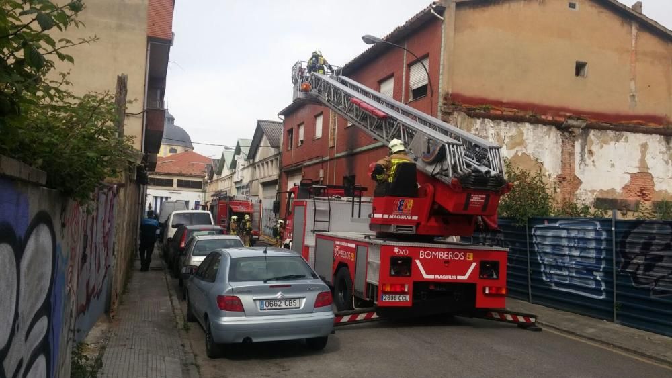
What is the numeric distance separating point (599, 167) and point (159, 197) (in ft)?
192

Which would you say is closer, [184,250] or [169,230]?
[184,250]

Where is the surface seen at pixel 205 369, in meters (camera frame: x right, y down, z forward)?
(-1.63, 2.27, 7.09)

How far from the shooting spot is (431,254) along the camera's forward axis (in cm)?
939

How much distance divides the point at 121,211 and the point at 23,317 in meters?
8.40

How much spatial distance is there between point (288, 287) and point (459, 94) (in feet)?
38.3

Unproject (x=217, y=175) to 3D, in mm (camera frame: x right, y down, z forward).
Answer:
(-16026, -1816, 76312)

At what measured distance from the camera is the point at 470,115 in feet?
56.4

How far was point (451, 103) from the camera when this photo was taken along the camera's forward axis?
1717cm

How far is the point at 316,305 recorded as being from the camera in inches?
295

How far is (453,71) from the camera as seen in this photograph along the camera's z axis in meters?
17.3

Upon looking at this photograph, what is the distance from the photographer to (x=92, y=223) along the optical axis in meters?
7.68

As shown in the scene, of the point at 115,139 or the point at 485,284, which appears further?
the point at 485,284

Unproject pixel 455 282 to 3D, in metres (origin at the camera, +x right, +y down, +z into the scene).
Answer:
(2.04, 1.61, 9.64)

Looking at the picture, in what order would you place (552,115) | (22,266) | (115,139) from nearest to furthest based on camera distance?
(22,266)
(115,139)
(552,115)

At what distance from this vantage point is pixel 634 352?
27.9ft

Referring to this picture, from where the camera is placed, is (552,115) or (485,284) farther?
(552,115)

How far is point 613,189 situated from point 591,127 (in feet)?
6.97

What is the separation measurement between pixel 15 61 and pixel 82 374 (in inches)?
162

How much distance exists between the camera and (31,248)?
12.0 ft

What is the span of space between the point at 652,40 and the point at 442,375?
17.5m

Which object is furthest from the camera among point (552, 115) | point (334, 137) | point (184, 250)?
point (334, 137)

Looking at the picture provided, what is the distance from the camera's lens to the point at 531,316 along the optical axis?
387 inches
